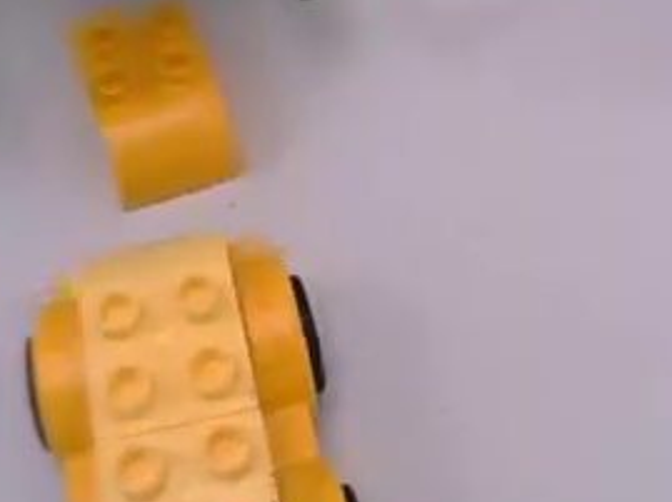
Hey, how wide's the yellow studded plastic block near column 143, row 63?
A) 0.7 in
B) 0.2 in
C) 0.4 in
D) 1.2 in
Answer: D)
I want to know how far the yellow studded plastic block near column 143, row 63 is from the camera.
A) 5.6 in
B) 10.2 in
Answer: B)
What would a ruler say the yellow studded plastic block near column 143, row 63 is, lengthwise?
A) 2.1 in
B) 3.9 in
C) 1.1 in
Answer: A)
